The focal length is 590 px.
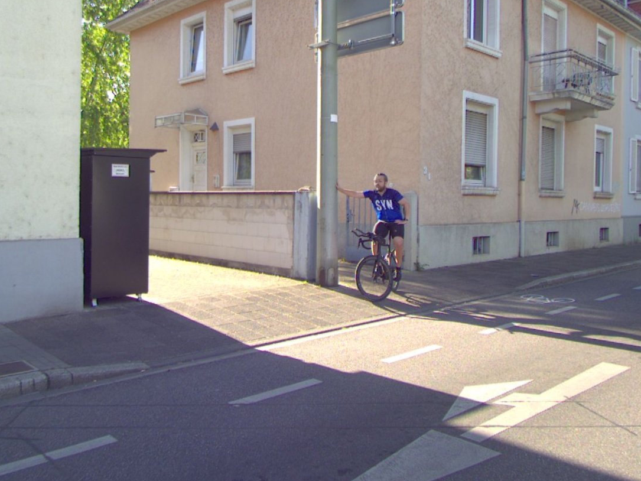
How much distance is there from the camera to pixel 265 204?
10.7m

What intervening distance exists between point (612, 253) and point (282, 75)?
10.2 meters

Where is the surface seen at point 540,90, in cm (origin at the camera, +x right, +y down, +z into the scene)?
(564, -380, 1620)

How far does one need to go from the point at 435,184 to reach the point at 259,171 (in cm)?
492

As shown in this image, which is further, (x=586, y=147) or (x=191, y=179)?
(x=586, y=147)

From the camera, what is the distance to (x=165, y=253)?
12.8 meters

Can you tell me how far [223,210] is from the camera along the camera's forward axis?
11.5 metres

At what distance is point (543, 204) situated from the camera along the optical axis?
56.1 ft

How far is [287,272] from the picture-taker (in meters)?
10.3

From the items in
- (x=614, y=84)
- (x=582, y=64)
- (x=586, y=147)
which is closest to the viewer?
(x=582, y=64)

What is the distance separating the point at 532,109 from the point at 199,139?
9.37m

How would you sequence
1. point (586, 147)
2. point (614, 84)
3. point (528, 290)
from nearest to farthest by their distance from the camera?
1. point (528, 290)
2. point (614, 84)
3. point (586, 147)

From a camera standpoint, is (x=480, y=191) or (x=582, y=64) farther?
(x=582, y=64)

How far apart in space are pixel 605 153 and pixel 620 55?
10.7ft

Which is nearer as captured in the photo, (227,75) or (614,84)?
(227,75)

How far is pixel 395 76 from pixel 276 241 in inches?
187

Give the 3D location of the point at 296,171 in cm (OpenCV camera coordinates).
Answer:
(-63, -168, 1484)

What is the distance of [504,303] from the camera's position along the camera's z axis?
373 inches

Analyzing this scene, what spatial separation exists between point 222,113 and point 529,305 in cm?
1029

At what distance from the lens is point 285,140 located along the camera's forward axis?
15.0 meters

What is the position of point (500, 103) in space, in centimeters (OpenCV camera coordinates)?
(430, -322, 1496)

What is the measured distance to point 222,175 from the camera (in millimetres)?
16697

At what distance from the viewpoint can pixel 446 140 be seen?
43.4ft
